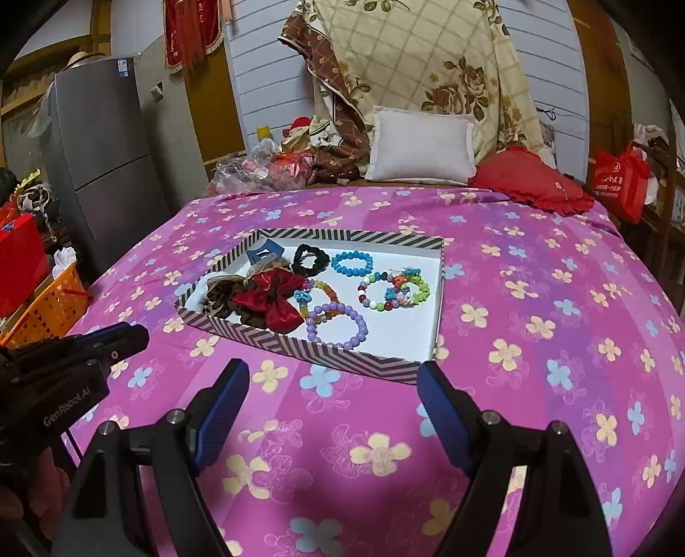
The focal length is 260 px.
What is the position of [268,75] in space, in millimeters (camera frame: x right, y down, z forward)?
(-307, -1076, 937)

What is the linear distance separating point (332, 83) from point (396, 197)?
1.968ft

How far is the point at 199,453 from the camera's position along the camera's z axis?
2.52 inches

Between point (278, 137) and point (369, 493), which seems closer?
point (369, 493)

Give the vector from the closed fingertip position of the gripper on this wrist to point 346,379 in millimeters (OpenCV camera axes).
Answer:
(14, 46, 112)

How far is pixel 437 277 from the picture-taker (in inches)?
13.37

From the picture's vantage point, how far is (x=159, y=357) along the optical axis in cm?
29.5

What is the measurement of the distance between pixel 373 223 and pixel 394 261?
5.52 inches

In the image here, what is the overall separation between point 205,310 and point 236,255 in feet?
0.464

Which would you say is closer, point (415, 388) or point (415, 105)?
point (415, 388)

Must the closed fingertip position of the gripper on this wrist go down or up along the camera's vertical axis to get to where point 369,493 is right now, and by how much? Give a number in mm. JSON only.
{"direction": "down", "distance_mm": 113}

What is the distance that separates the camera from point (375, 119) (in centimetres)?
90.7

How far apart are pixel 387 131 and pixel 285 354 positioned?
3.173 ft

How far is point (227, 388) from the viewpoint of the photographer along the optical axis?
93 mm

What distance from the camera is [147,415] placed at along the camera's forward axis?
22.3 centimetres

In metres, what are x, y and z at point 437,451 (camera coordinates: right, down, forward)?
(0.085, 0.126, 0.169)

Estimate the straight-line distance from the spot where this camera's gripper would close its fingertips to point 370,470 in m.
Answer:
0.111

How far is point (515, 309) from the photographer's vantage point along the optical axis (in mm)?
269

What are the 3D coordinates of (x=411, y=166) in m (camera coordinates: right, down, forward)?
(0.287, -0.449, 0.820)

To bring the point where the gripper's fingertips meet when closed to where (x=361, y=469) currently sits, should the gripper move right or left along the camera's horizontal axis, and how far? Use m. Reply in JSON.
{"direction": "right", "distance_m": 0.023}

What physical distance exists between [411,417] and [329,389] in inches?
3.17

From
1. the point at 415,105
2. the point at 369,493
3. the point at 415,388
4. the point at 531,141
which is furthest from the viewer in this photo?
the point at 415,105

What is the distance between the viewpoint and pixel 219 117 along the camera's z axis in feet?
3.663

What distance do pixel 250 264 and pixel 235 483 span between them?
352mm

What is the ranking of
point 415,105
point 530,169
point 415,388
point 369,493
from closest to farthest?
point 369,493 → point 415,388 → point 530,169 → point 415,105

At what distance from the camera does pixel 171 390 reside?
0.821 ft
